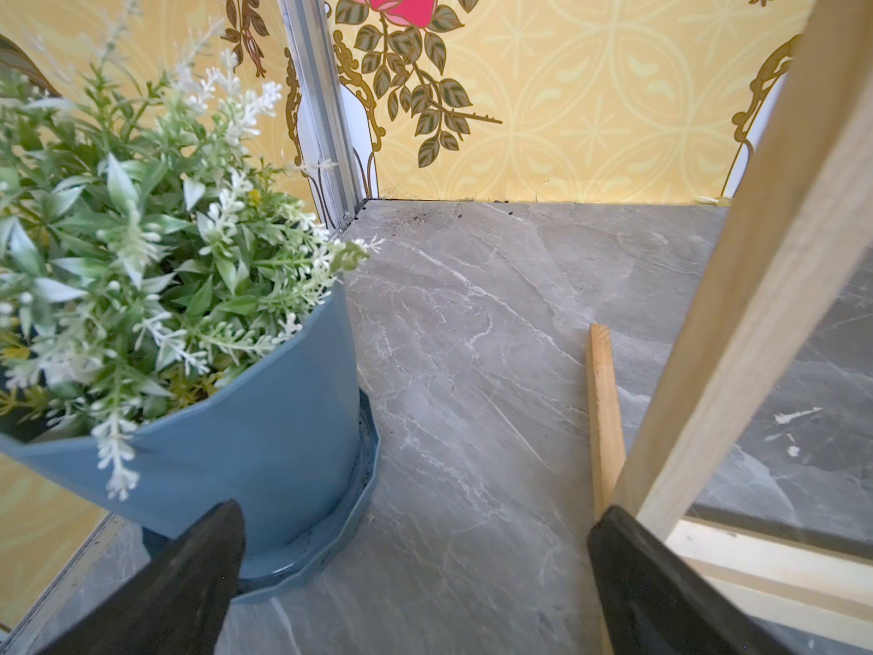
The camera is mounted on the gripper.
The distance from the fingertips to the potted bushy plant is one hundred six millimetres.
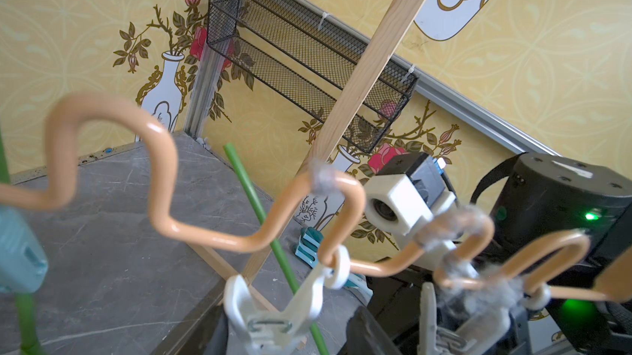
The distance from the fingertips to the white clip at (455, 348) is one hundred seven millimetres.
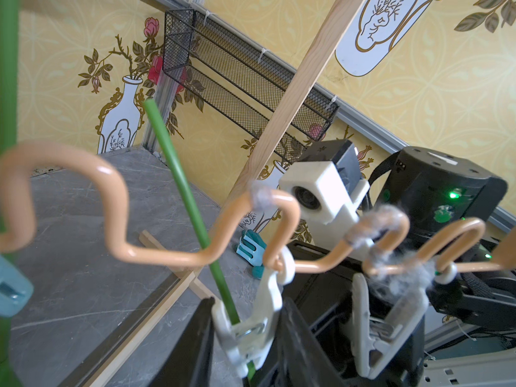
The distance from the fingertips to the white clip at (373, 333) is eighty-one millimetres.
